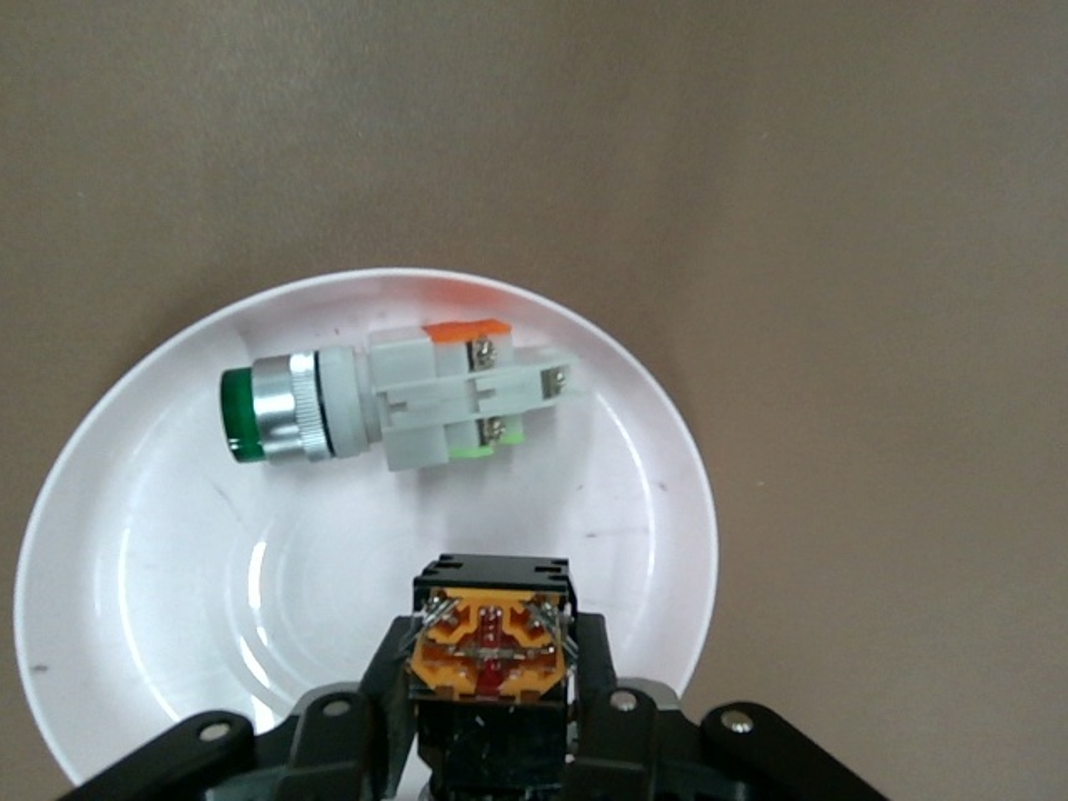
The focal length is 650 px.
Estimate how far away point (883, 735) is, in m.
0.258
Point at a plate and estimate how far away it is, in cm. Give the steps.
Position in the image: (191, 583)
Edge pixels: (20, 556), (699, 454)
Size in pixels = sqrt((699 - 20)^2 + (556 - 454)^2) = 687 px
Physical size ≈ 17.6 cm
Distance from the camera = focal length * physical size / size in pixels = 650 * 17.6 / 687 = 16.7 cm
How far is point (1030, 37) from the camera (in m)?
0.213
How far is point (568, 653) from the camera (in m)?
0.131
